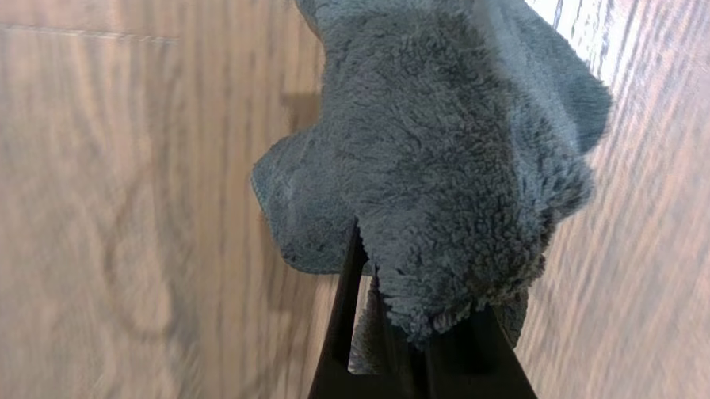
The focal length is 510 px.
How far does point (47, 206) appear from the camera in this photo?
0.247 metres

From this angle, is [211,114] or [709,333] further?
[709,333]

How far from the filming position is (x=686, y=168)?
0.754ft

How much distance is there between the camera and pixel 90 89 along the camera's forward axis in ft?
0.741

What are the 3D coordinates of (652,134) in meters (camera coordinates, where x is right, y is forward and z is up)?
(0.132, 0.225, 0.029)

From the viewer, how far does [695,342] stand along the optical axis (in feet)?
0.868

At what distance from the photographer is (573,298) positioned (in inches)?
10.09

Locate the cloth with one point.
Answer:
(437,144)

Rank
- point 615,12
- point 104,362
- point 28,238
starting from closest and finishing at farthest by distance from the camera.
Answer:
point 615,12 → point 28,238 → point 104,362

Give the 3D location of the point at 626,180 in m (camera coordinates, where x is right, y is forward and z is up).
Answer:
(0.125, 0.233, 0.009)

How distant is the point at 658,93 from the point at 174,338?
0.872 feet

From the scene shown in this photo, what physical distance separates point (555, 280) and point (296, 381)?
15.1 centimetres

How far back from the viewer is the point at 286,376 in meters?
0.279

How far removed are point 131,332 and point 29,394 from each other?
0.085 meters

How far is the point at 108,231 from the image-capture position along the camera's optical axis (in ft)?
0.823

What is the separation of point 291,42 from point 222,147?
57 mm

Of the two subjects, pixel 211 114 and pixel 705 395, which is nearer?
pixel 211 114

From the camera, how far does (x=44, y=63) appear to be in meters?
0.223
